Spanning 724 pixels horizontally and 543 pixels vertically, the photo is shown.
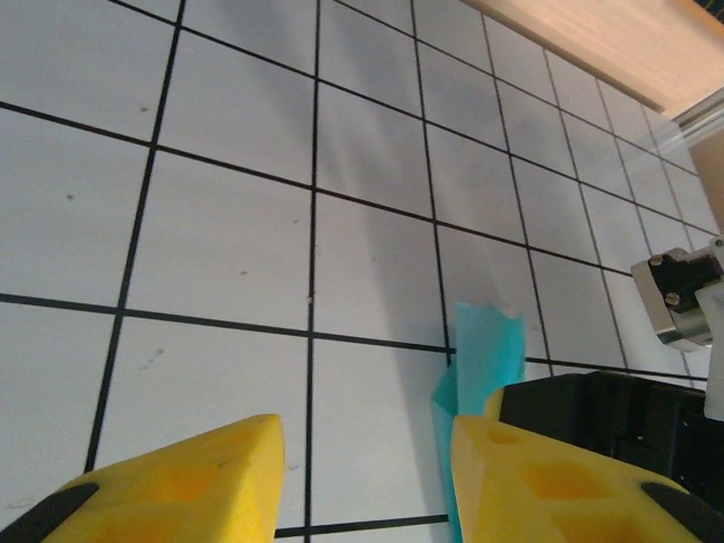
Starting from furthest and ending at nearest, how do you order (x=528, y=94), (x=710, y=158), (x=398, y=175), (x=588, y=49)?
1. (x=710, y=158)
2. (x=588, y=49)
3. (x=528, y=94)
4. (x=398, y=175)

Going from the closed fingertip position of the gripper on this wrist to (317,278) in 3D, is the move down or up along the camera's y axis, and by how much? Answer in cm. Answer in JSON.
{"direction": "up", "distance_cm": 3.1}

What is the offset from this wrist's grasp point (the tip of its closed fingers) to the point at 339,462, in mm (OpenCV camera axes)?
(-12, 67, 146)

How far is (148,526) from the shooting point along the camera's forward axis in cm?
5.9

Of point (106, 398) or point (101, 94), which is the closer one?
point (106, 398)

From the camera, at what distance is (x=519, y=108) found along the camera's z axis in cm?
46.8

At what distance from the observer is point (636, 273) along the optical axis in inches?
8.21

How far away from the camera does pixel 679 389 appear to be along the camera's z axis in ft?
0.560

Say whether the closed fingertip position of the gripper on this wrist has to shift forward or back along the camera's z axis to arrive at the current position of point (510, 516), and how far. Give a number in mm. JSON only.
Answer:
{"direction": "back", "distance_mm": 32}

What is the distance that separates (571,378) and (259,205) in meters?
0.194

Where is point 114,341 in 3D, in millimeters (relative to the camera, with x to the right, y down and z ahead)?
(-116, 32, 210)

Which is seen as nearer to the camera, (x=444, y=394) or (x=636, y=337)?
(x=444, y=394)

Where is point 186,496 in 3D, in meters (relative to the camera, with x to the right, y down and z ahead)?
(-0.029, 0.037, 0.074)

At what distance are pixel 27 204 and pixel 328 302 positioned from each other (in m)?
0.161

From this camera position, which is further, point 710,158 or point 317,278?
point 710,158

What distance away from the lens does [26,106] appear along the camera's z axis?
0.230 m

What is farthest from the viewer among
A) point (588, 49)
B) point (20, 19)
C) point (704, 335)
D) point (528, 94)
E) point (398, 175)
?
point (588, 49)

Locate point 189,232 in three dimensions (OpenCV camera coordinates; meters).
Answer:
(-0.094, -0.023, 0.247)

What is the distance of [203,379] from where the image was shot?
222 millimetres

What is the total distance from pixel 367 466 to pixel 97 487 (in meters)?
0.201

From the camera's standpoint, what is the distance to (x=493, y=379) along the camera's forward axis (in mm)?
308

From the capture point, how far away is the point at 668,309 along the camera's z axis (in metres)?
0.194

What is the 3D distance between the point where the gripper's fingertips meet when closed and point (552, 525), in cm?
4.5

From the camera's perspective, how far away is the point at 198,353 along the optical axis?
0.226 m

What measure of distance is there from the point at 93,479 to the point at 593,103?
64.5 cm

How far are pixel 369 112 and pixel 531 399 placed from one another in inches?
9.83

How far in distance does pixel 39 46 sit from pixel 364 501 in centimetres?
30.5
